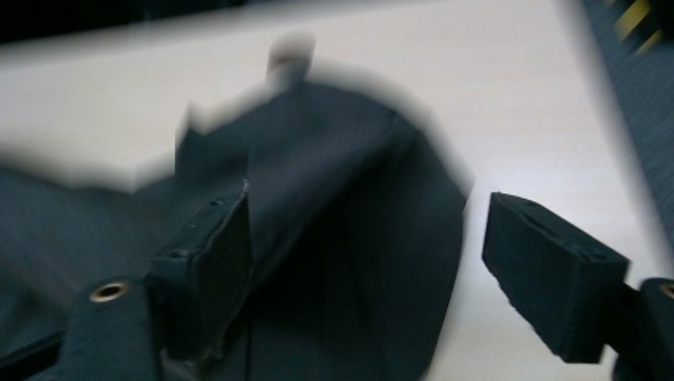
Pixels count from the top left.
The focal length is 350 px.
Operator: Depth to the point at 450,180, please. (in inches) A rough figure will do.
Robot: Approximately 9 in.
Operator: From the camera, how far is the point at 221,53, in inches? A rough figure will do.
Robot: Approximately 15 in.
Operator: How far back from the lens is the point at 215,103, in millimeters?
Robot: Approximately 340 mm.
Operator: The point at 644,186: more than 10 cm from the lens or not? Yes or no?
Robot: Yes.
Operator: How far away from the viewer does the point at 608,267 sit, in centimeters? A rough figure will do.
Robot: Approximately 6 cm.
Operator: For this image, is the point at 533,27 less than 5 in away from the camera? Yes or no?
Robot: No.
